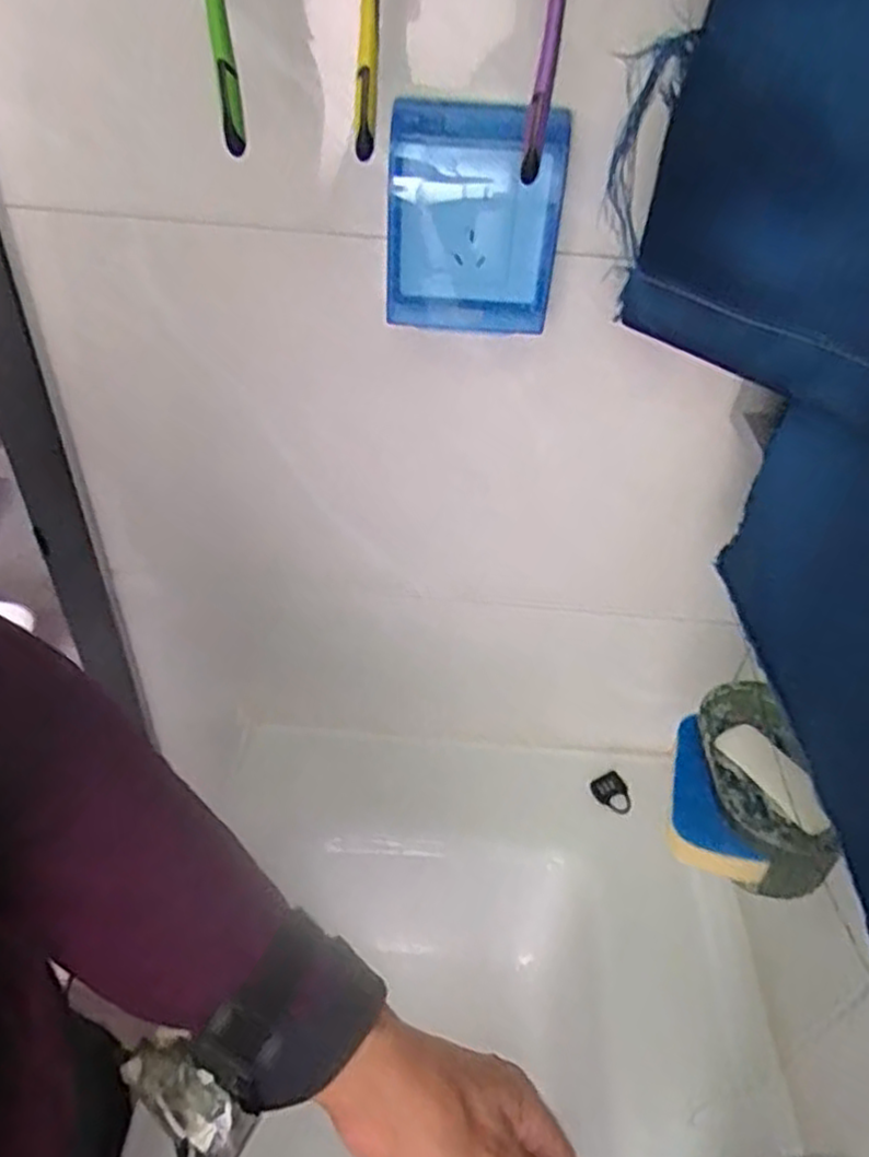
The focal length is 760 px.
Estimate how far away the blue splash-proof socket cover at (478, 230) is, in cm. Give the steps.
Edge pixels: (478, 103), (478, 333)
Real span ≈ 13.6 cm
Span in the image = 333 - 103 = 230 px
Distance = focal length · real span / span in the image = 760 · 13.6 / 230 = 44.9 cm
